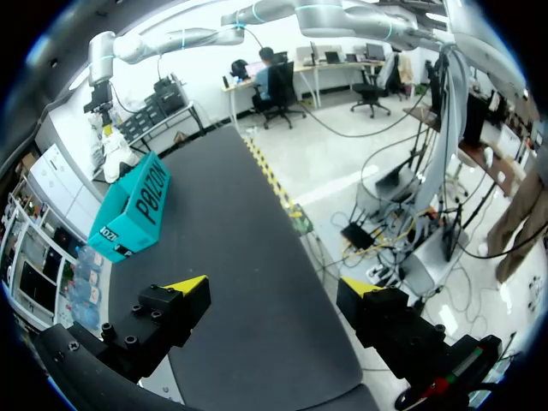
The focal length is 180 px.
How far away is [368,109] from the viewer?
242.4 centimetres

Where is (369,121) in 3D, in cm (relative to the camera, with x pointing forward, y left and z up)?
(216.1, -139.4, 130.8)

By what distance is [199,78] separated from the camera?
222.6cm

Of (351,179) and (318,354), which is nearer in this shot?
(318,354)

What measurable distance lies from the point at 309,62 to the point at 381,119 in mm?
1599

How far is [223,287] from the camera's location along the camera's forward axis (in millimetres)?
362

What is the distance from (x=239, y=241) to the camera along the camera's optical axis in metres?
0.431

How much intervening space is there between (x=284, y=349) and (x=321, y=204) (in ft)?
4.072

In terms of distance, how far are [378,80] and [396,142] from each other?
1.155 m

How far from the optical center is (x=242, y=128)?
271.1 cm

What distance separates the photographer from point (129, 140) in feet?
6.923

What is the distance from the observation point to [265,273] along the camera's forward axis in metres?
0.366

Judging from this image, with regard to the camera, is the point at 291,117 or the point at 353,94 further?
the point at 353,94

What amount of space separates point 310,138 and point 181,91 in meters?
2.062

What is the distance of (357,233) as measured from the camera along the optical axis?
3.374 feet

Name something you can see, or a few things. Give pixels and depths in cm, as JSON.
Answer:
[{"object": "shoebox", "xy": [133, 210], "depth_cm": 41.6}]

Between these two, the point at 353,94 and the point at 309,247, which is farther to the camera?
the point at 353,94

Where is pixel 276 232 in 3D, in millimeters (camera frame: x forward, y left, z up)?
(424, -4, -53)
